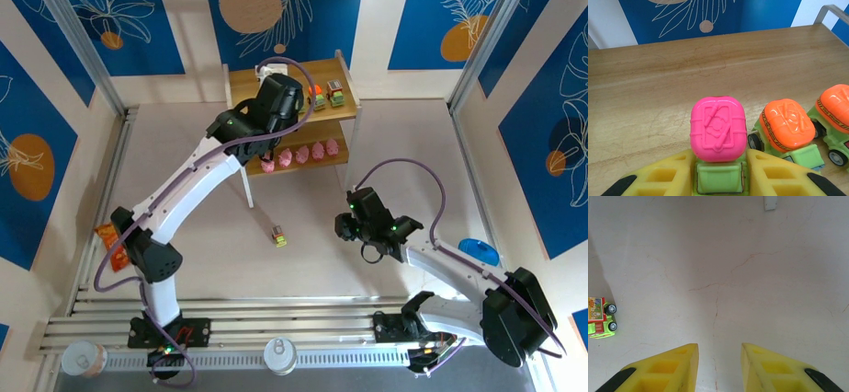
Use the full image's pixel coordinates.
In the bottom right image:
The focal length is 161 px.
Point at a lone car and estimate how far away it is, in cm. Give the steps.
Location: (599, 318)
Edge pixels: (602, 297), (602, 337)
Size in the image = 337 - 297 = 40 px
Physical size ~ 5.0 cm
Depth = focal length * physical size / size in the image = 161 * 5.0 / 40 = 20.1 cm
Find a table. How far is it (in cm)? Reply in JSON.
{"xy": [751, 277], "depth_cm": 17.4}
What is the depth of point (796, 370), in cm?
6.2
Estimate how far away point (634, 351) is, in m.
0.198
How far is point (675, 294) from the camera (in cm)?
19.4
